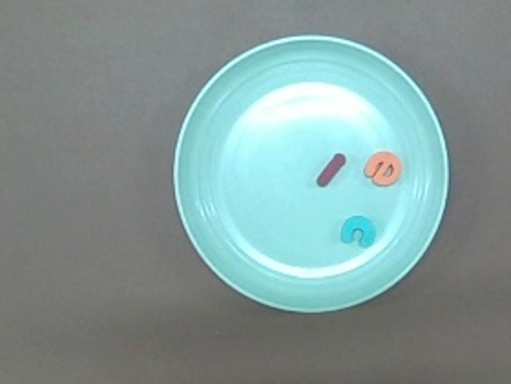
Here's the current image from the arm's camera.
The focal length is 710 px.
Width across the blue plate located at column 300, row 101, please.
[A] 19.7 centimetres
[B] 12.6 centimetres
[A]

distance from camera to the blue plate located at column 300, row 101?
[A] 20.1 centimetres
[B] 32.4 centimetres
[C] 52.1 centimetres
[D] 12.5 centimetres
[C]

